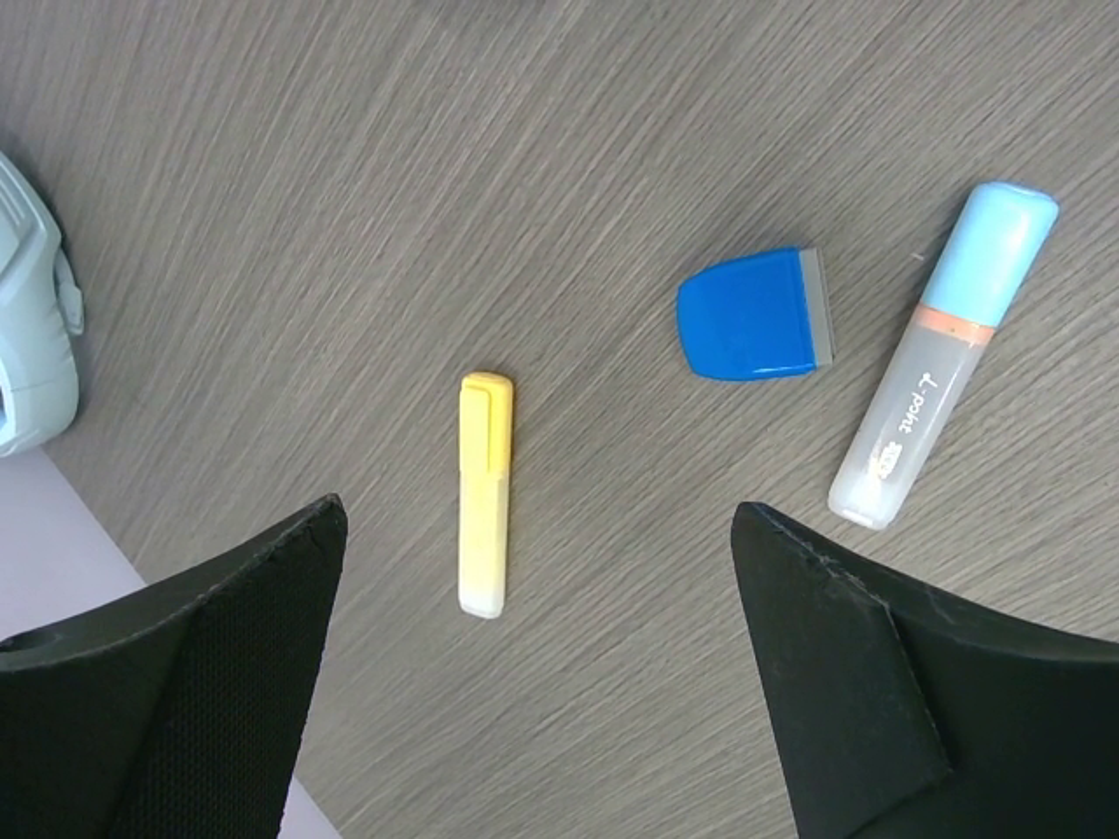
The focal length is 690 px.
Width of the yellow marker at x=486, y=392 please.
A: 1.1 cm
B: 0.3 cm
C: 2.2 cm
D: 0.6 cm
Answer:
C
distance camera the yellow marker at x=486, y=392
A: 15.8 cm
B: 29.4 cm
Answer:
B
